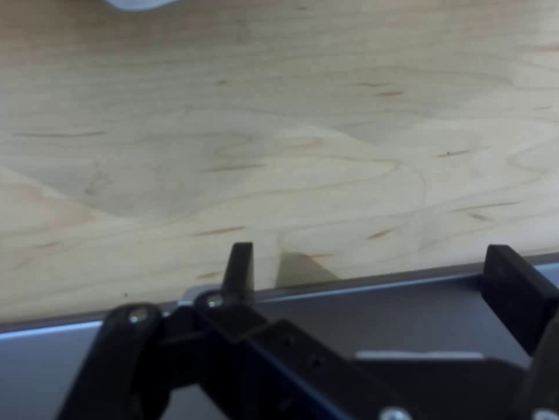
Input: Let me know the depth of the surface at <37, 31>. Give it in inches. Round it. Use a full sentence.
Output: The distance between the lens and the surface at <37, 31> is 6 inches.
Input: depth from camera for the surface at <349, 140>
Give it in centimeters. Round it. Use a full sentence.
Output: Along the camera's viewing axis, the surface at <349, 140> is 17 centimeters out.
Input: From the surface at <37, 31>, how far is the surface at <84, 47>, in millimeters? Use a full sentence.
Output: In the real scene, the surface at <37, 31> and the surface at <84, 47> are separated by 17 millimeters, point to point.
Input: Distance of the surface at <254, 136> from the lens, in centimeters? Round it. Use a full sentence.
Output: Relative to the camera, the surface at <254, 136> sits at a depth of 17 centimeters.
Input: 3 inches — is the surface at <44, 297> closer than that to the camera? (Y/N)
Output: N
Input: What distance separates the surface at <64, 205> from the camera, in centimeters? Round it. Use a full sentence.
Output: Looking through the camera, the surface at <64, 205> is about 17 centimeters away.
